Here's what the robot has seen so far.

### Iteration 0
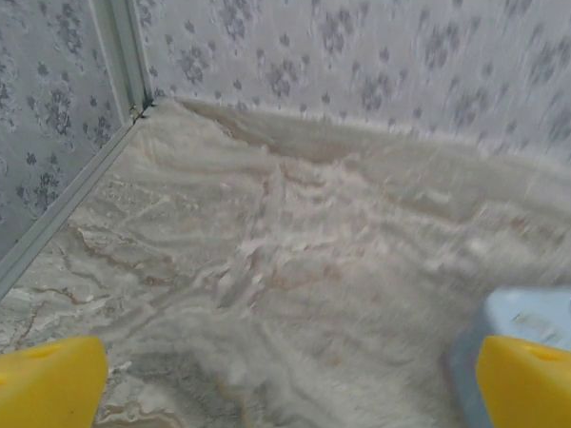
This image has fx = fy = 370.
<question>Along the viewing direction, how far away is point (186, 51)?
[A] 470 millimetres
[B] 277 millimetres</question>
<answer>[A] 470 millimetres</answer>
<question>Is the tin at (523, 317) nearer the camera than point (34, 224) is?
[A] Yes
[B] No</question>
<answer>[A] Yes</answer>

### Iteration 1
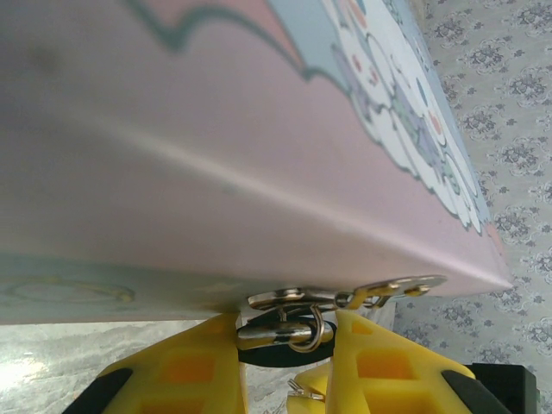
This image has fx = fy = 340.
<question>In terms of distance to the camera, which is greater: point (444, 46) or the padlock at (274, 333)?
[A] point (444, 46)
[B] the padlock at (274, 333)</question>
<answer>[A] point (444, 46)</answer>

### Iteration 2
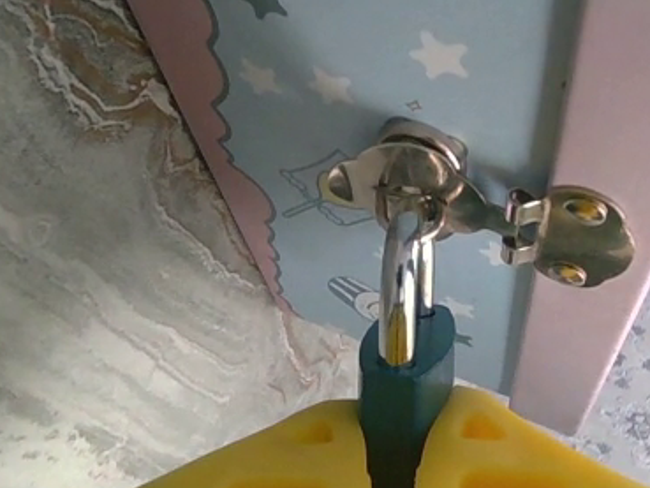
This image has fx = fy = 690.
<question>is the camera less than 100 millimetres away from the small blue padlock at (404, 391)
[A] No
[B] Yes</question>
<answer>[B] Yes</answer>
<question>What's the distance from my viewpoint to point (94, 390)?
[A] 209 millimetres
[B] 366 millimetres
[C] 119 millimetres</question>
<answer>[C] 119 millimetres</answer>
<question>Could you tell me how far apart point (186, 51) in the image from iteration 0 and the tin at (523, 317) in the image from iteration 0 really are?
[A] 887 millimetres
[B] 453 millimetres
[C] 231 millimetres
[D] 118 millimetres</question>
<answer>[B] 453 millimetres</answer>
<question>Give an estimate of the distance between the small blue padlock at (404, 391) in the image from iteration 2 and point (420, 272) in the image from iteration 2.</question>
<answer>14 millimetres.</answer>
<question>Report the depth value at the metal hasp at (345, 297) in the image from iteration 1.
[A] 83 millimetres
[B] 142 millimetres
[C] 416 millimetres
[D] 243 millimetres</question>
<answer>[A] 83 millimetres</answer>
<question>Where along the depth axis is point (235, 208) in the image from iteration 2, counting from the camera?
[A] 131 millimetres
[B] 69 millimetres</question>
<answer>[A] 131 millimetres</answer>
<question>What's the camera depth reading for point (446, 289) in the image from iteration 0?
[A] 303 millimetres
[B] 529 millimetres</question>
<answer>[A] 303 millimetres</answer>
